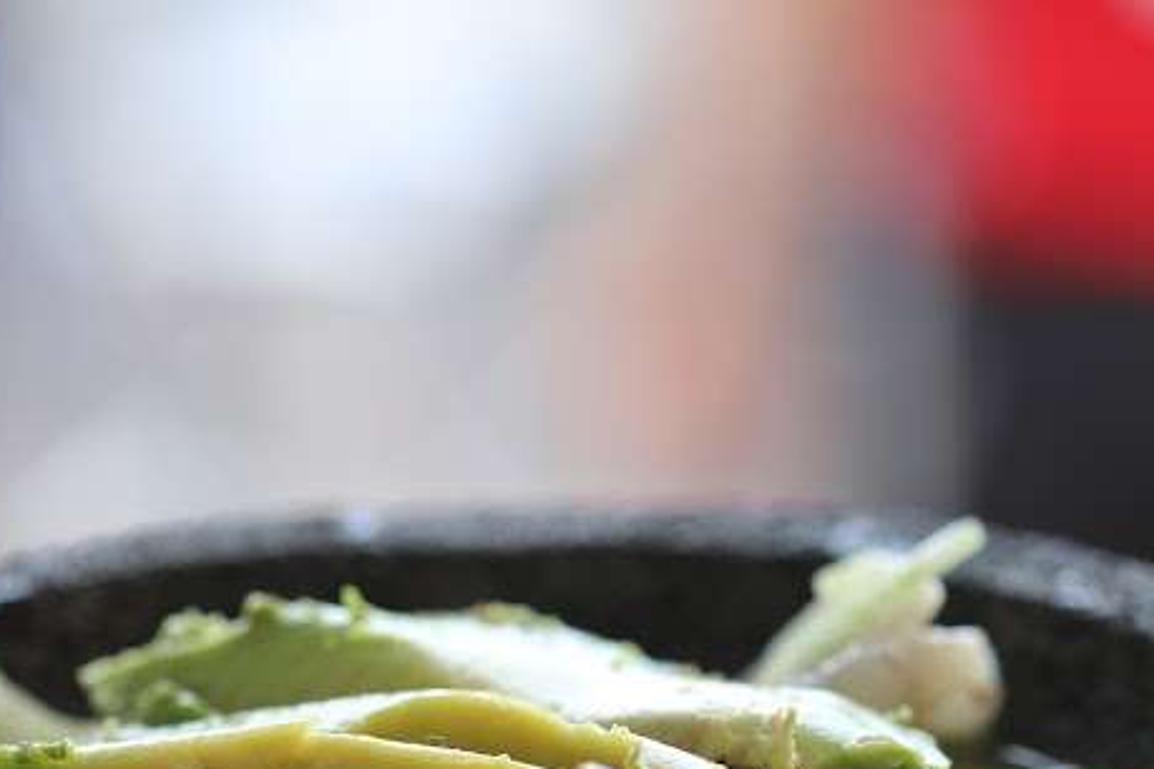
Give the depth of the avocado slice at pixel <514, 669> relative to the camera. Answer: Approximately 48.8 cm
